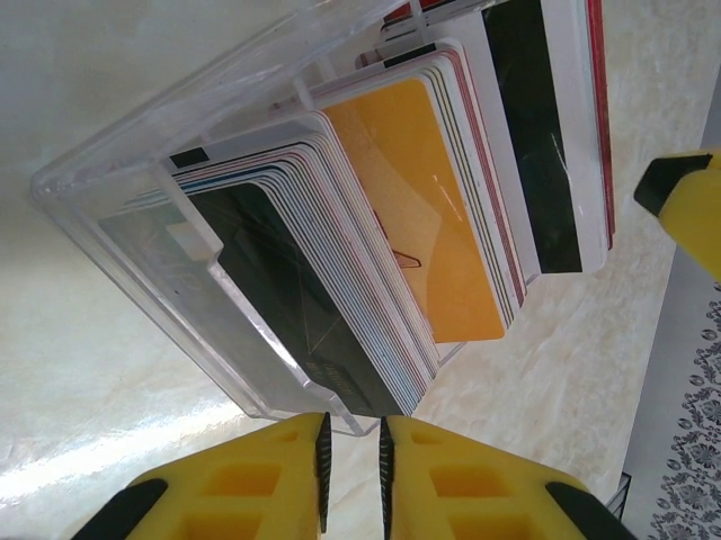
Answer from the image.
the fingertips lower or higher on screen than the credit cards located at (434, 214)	lower
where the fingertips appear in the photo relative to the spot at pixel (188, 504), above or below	above
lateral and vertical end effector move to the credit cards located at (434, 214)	right by 2 cm, then up by 4 cm
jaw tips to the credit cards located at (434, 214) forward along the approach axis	4 cm
